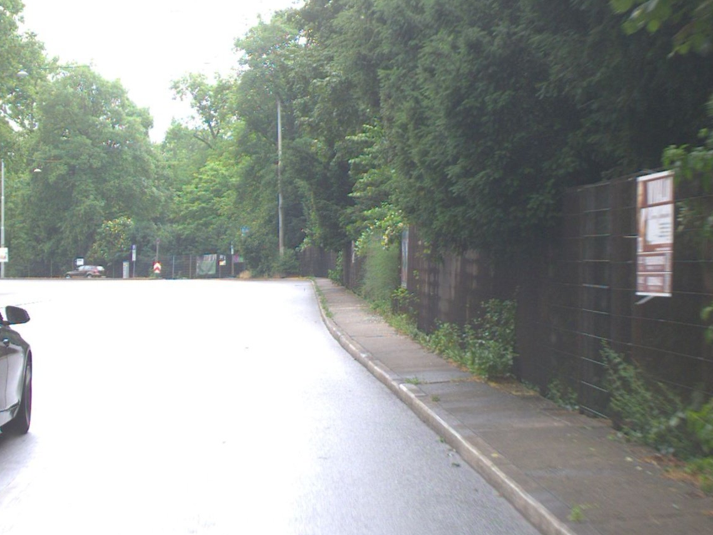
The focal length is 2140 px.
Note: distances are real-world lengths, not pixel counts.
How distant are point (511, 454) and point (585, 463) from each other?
76 centimetres

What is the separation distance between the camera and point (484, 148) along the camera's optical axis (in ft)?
62.3

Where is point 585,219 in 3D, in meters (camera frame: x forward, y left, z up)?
(19.10, -2.03, 0.42)

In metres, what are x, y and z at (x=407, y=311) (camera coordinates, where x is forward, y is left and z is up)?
(40.14, -0.96, -0.82)

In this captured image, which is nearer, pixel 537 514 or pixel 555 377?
pixel 537 514

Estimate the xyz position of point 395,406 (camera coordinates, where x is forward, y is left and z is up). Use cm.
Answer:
(2133, -39, -137)

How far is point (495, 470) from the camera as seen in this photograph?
14.9 m

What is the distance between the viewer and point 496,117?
18.9 meters

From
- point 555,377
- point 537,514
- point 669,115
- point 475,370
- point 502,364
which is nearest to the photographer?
point 537,514

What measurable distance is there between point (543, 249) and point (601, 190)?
2269mm

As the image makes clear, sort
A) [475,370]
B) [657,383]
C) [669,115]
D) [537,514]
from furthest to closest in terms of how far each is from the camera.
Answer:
[475,370], [669,115], [657,383], [537,514]

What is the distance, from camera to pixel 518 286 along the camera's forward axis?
24.6 m

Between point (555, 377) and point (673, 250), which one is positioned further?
point (555, 377)

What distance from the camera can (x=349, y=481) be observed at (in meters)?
14.7

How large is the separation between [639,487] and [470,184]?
26.1 feet

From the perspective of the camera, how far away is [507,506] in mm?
12949

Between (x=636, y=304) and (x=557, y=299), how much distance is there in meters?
4.22

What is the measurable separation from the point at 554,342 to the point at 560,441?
4.84m

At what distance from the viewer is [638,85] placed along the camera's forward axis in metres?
16.8

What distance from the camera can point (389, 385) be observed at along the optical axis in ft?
80.9

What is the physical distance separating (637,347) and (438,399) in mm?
4565

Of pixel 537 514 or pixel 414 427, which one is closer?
pixel 537 514

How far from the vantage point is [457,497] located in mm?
13347
